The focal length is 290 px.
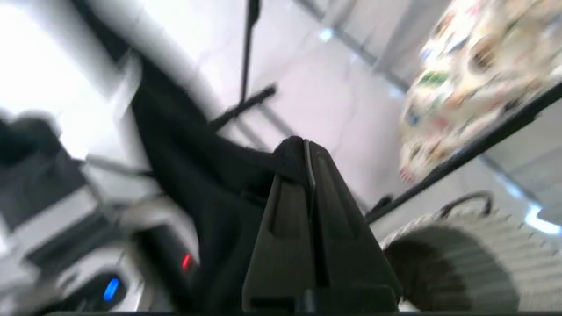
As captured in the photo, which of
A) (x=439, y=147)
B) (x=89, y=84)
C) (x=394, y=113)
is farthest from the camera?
(x=394, y=113)

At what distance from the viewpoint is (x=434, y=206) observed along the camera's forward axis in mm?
1213

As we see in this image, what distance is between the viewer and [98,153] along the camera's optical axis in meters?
1.07

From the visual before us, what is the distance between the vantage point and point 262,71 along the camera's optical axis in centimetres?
141.1

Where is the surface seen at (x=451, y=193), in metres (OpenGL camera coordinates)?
(0.772, -0.152, -1.261)

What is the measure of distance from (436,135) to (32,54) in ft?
5.22

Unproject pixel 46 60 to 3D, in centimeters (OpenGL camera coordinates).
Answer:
(-101.4, 43.4, -122.3)

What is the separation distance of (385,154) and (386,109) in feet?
0.89

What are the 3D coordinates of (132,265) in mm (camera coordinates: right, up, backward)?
(-250, -181, -483)

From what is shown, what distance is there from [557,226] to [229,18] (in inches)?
73.31

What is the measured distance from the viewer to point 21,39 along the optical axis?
1260mm

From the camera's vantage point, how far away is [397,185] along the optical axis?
4.038ft

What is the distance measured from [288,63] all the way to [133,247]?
3.937 feet

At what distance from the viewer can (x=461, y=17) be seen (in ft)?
1.67

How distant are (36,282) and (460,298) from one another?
112.4 cm

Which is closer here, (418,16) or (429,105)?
(429,105)

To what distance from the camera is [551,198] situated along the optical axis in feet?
4.04

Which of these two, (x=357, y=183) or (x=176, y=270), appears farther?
(x=357, y=183)

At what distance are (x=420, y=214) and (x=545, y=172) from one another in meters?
0.57

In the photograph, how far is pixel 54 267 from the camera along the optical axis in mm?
482

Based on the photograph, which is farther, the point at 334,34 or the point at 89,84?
the point at 334,34

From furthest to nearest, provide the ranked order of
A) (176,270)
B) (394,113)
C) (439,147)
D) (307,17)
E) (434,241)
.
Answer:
(307,17), (394,113), (434,241), (176,270), (439,147)

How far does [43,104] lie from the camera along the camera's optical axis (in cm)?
113.0
